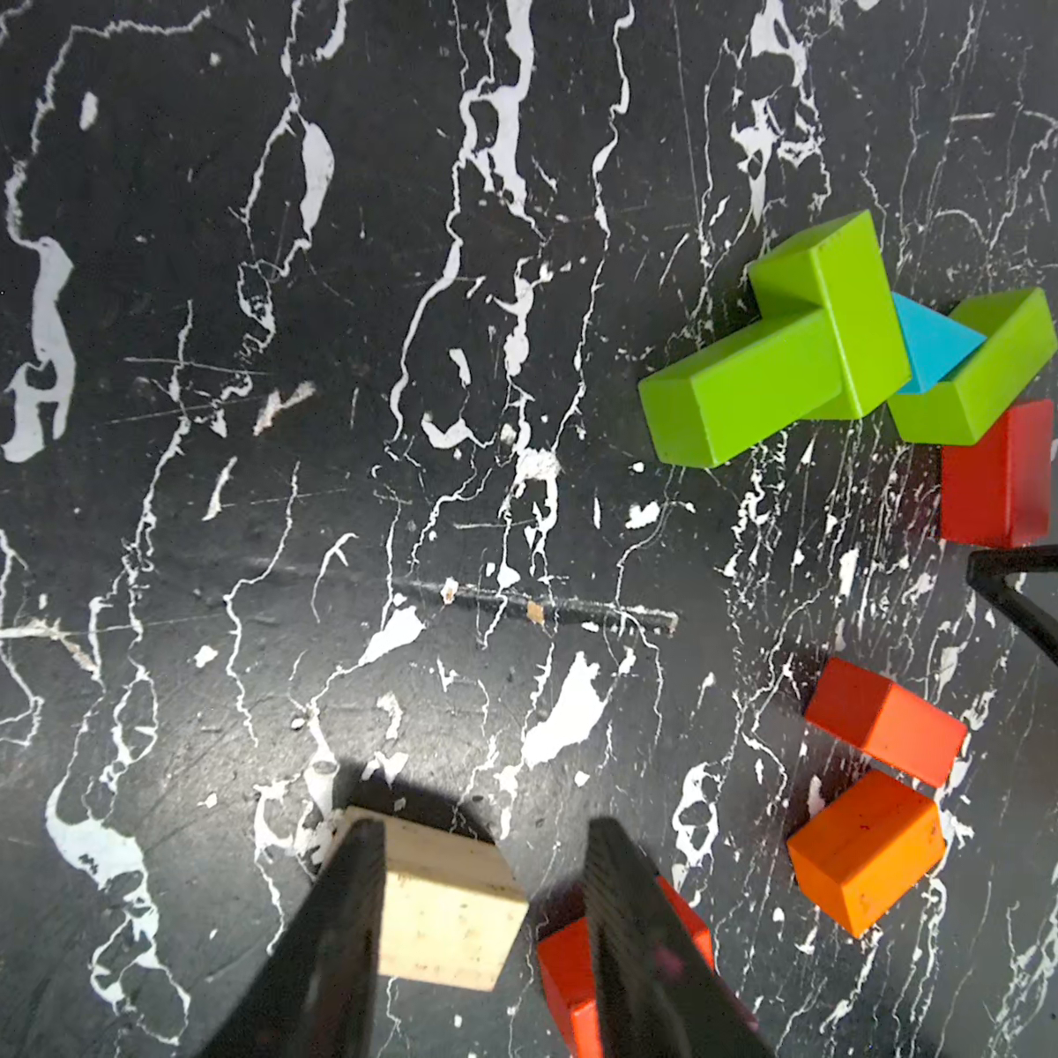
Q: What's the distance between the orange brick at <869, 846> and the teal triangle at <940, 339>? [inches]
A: 7.7 inches
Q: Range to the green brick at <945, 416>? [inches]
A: 9.3 inches
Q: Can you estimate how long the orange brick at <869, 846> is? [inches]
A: 2.6 inches
